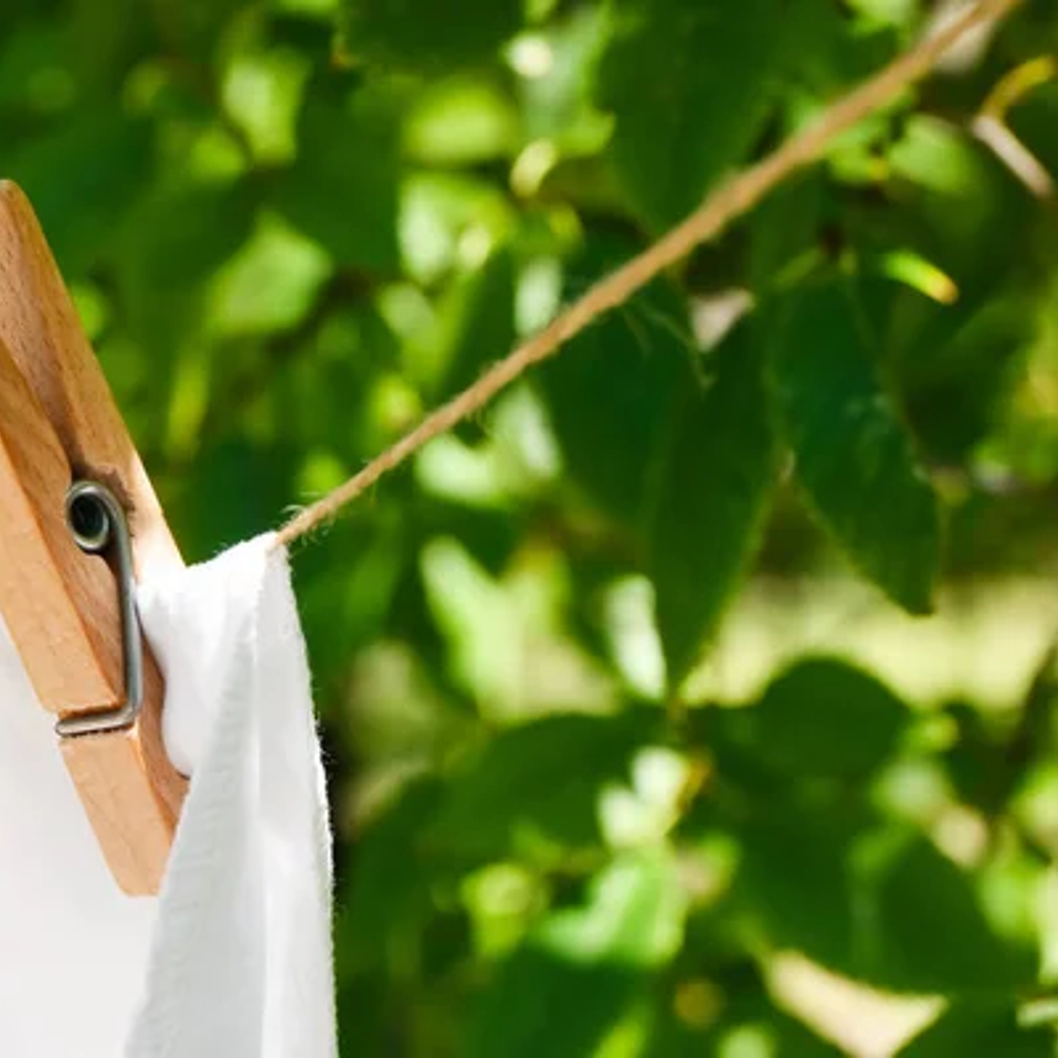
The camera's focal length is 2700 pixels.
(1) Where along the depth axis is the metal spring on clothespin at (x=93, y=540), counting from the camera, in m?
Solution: 0.277 metres
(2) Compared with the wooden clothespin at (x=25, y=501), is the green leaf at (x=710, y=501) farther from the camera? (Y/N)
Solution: Y
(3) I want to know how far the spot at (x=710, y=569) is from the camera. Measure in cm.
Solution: 36.3 centimetres
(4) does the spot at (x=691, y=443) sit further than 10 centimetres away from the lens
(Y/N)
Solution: Y
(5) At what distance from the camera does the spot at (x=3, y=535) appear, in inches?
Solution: 10.7 inches
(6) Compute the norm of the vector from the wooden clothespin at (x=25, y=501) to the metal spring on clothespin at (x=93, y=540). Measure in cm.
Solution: 1.0 centimetres
